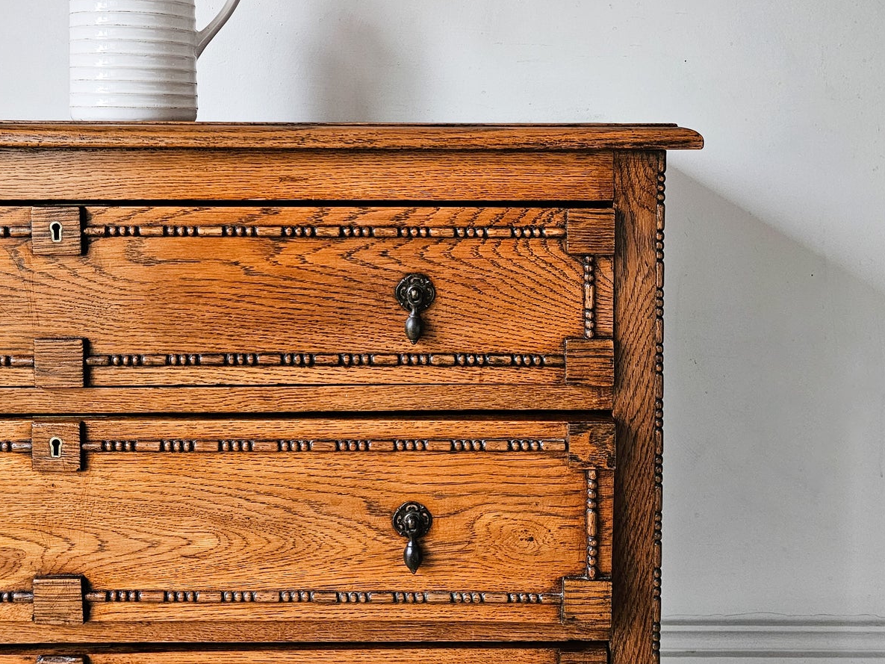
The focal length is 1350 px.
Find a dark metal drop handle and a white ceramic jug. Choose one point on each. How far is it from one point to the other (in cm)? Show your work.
Dark metal drop handle: pixel (413, 532), depth ≈ 113.6 cm
White ceramic jug: pixel (137, 19), depth ≈ 123.8 cm
Gap across the image ≈ 51.3 cm
Depth gap = 123.8 - 113.6 = 10.2 cm
Total distance = √(gap across the image² + depth gap²) = √(51.3² + 10.2²) = 52.3 cm
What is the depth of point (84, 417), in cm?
114.2
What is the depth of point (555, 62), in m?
1.563
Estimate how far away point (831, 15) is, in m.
1.563
